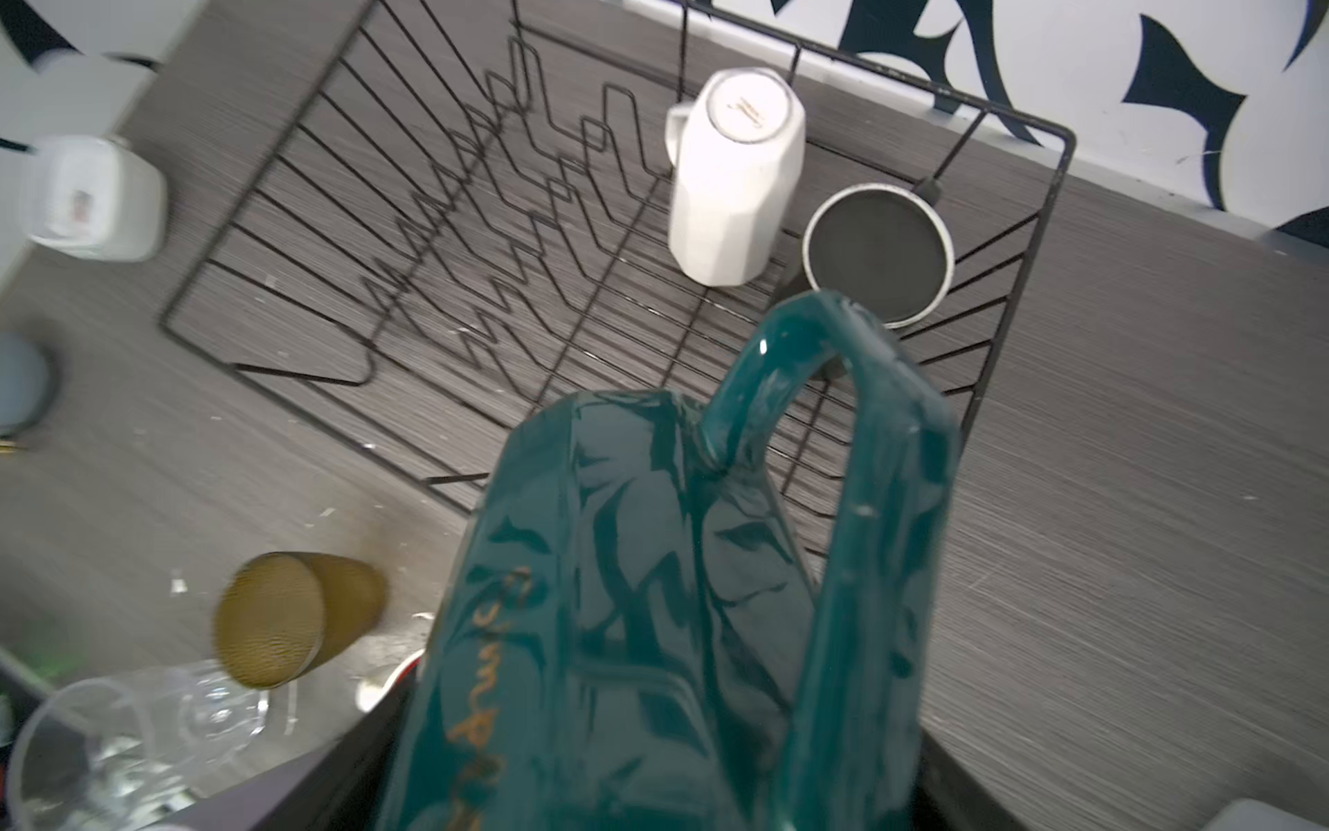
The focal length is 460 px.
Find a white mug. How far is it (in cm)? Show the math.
Position in the image: (731, 133)
Edge pixels: (673, 177), (798, 177)
Size in pixels = 798 - 673 = 125 px
Physical size ≈ 7.4 cm
Depth = focal length * physical size / size in pixels = 460 * 7.4 / 125 = 27.2 cm
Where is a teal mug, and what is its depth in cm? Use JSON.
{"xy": [648, 682], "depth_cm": 5.6}
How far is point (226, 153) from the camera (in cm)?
44.6
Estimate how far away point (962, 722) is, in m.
0.313
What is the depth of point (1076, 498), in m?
0.335
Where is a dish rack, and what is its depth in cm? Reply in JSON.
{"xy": [436, 275], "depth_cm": 40.1}
